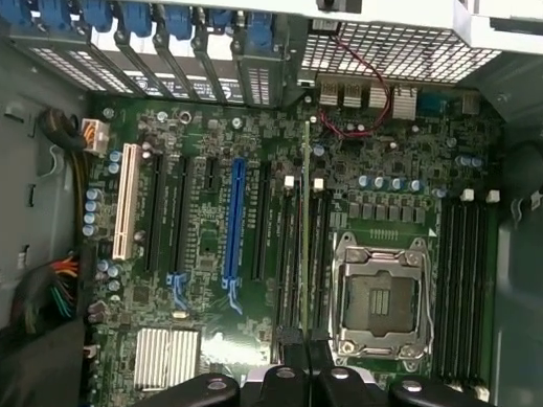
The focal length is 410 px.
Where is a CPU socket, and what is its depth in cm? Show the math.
Position in the image: (381, 310)
Endpoints: (379, 357), (385, 248)
Span in the image = √((385 − 379)² + (357 − 248)²) = 109 px
Real span ≈ 8.2 cm
Depth = focal length × real span / span in the image = 410 × 8.2 / 109 = 30.8 cm
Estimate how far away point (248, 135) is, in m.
0.32
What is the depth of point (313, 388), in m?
0.10
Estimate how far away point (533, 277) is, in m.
0.28
